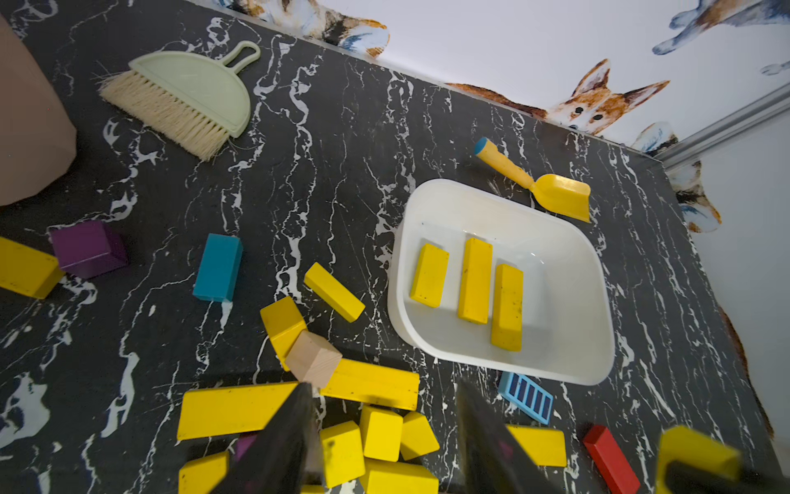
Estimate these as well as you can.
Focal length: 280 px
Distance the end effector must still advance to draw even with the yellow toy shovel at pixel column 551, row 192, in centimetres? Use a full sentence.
Depth-wise, along the approach, the yellow toy shovel at pixel column 551, row 192 lies in front of the fingers by 33.4 centimetres.

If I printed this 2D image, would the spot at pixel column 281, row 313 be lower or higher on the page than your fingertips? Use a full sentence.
In the 2D image, the spot at pixel column 281, row 313 appears higher than the fingertips.

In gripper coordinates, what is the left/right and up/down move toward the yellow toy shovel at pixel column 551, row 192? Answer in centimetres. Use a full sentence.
It's 24.7 centimetres to the right and 3.8 centimetres down in the gripper's frame.

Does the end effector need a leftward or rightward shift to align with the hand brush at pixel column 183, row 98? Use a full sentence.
Compared with the jaws, the hand brush at pixel column 183, row 98 is off to the left.

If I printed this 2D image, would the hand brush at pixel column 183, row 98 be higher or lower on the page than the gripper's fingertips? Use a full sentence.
In the 2D image, the hand brush at pixel column 183, row 98 appears higher than the gripper's fingertips.

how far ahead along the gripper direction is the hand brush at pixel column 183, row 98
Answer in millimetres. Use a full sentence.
The remaining forward travel before the fingers are even with the hand brush at pixel column 183, row 98 is 253 millimetres.

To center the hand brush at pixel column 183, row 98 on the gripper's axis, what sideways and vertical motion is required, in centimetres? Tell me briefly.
Go 20.8 centimetres to the left and 8.2 centimetres up.

